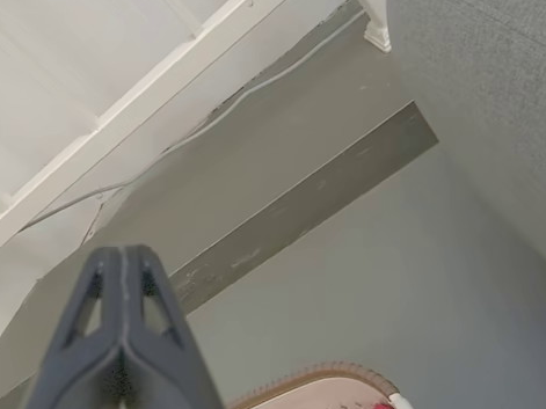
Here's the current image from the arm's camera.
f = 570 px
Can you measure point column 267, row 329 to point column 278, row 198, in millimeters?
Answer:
167 millimeters.
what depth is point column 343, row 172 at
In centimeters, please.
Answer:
76.2 centimeters.
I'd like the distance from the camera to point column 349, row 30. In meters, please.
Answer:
0.914 meters.
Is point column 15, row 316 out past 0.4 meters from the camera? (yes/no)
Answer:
Yes.
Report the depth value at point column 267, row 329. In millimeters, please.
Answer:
728 millimeters.
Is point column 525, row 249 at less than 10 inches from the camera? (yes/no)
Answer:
No.
